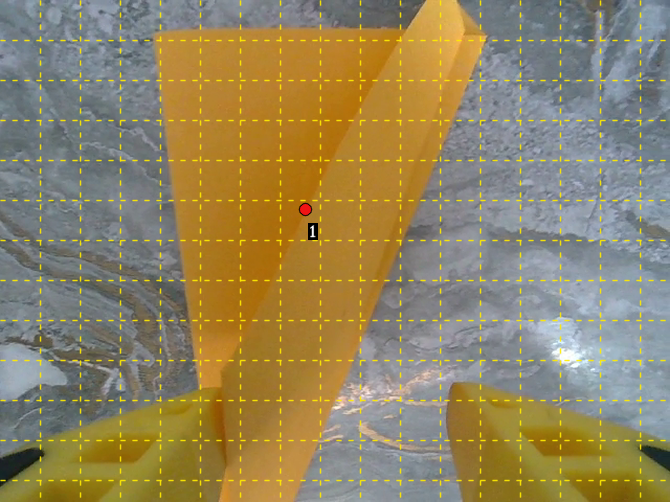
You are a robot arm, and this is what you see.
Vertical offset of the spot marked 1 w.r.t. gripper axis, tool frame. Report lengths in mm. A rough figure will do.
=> 34 up
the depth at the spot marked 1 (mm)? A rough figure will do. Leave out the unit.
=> 112
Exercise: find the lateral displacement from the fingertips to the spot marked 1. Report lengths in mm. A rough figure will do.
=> 9 to the left
